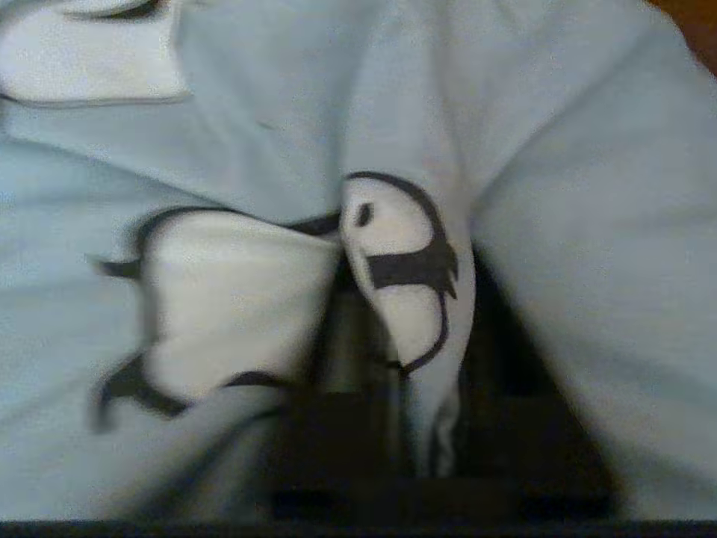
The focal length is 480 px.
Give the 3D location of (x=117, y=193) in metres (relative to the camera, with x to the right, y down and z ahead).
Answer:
(-0.077, -0.024, 0.158)

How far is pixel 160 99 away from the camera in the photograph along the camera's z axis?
0.530 feet

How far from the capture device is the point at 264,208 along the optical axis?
14.5 centimetres

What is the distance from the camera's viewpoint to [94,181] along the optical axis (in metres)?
0.160

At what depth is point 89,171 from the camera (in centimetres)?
16.1

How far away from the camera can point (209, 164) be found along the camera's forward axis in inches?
6.00

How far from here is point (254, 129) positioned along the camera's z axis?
15.1 centimetres

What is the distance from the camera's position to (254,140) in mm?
151

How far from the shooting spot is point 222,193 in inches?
5.87

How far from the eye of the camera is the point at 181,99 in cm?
16.0
